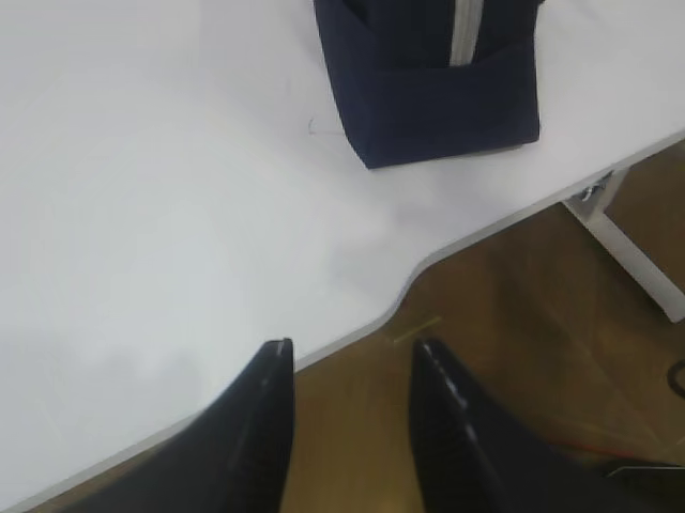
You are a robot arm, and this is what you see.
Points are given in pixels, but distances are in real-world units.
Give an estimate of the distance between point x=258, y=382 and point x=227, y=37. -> About 19 inches
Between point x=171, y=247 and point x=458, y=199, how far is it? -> About 8 inches
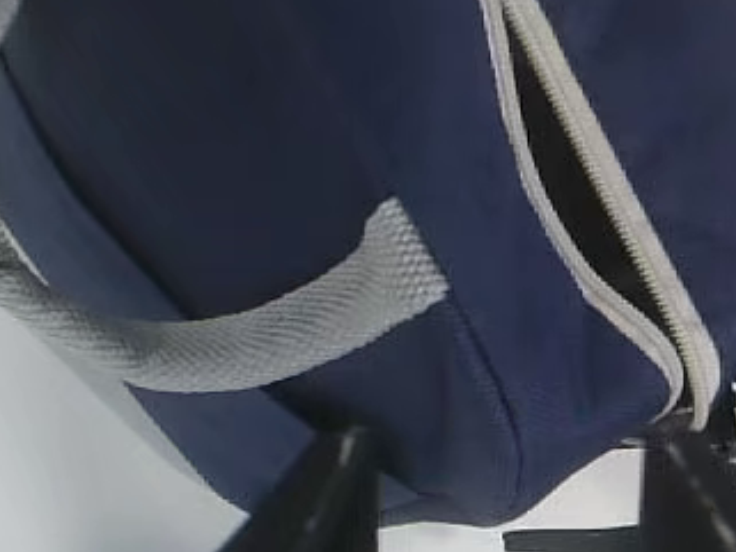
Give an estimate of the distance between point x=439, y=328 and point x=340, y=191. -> About 1 inch
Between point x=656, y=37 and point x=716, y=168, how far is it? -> About 1 inch
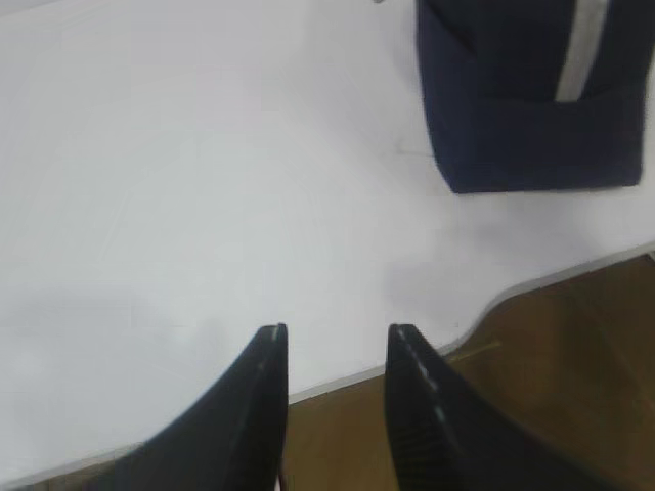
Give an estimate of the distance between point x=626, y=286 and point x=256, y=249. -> About 39 inches
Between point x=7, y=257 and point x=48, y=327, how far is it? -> About 3 inches
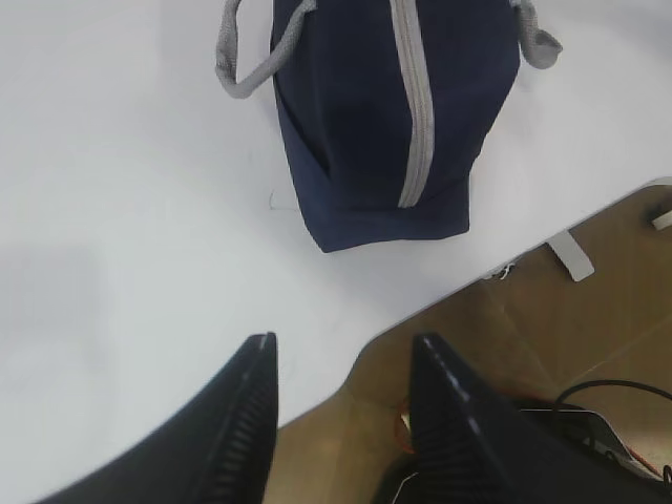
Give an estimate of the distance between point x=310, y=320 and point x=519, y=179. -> About 9 inches
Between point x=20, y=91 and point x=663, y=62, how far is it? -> About 26 inches
